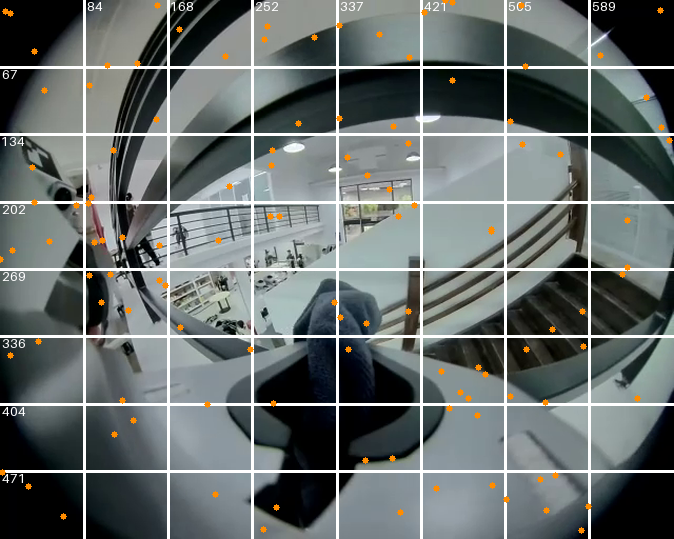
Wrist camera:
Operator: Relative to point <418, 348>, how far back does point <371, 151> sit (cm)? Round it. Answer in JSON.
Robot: {"estimate_cm": 316}
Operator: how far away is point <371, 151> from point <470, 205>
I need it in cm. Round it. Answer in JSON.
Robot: {"estimate_cm": 504}
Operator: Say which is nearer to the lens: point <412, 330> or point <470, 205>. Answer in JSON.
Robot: {"estimate": "point <470, 205>"}
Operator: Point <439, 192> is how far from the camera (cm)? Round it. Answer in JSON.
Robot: {"estimate_cm": 121}
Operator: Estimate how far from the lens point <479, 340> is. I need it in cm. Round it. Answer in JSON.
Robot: {"estimate_cm": 124}
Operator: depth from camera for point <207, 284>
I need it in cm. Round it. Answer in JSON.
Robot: {"estimate_cm": 686}
